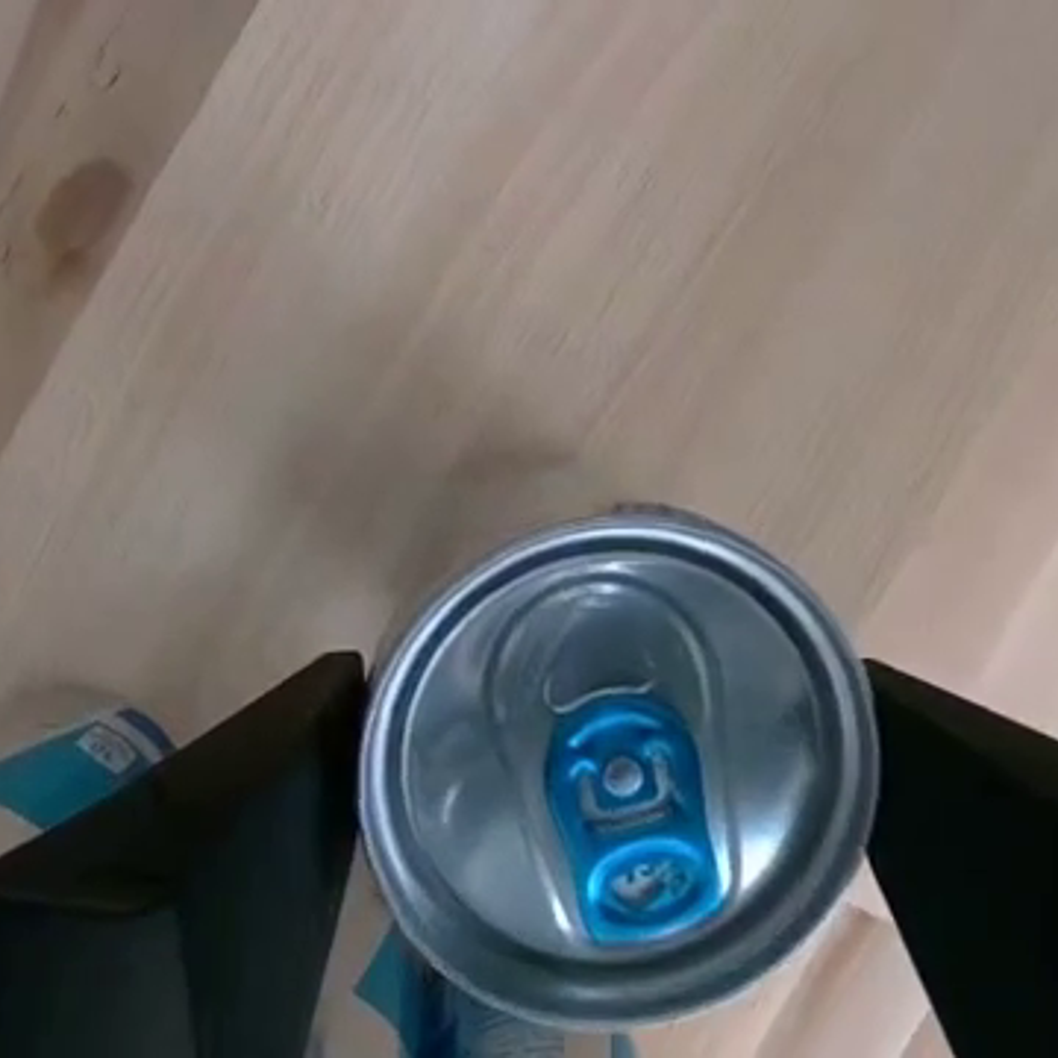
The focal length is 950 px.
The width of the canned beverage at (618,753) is 2.0 inches.
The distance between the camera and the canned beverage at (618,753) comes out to 3.6 inches.
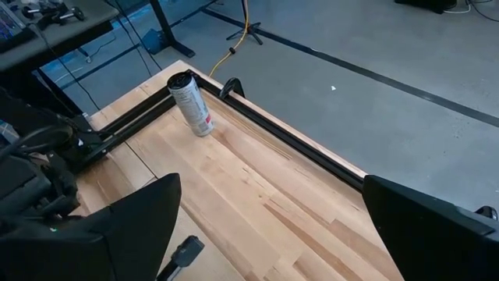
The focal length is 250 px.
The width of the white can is 2.1 inches.
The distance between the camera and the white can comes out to 20.5 inches.
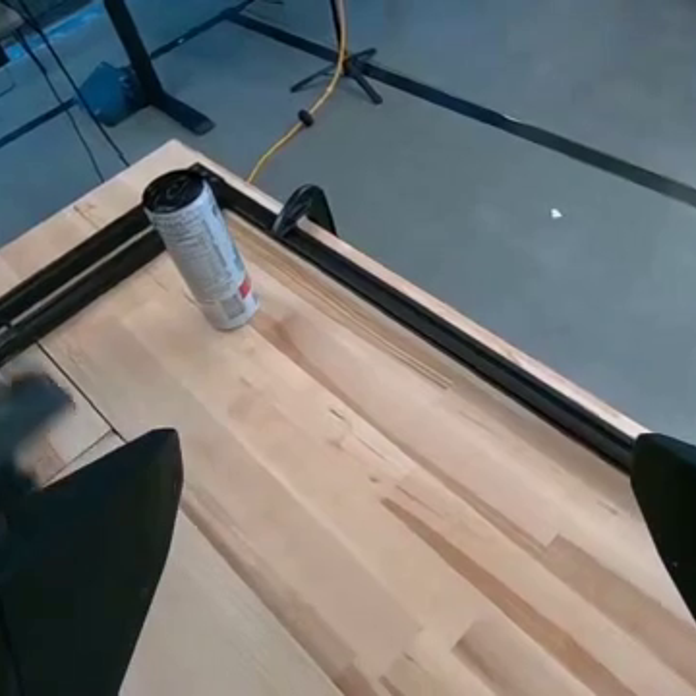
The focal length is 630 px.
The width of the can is 2.1 inches.
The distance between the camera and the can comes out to 20.6 inches.
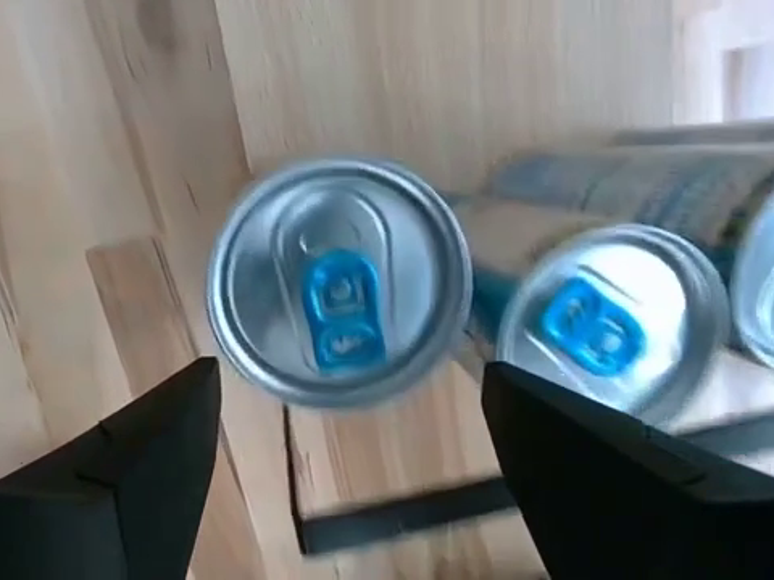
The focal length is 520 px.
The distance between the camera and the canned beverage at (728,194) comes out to 4.6 inches.
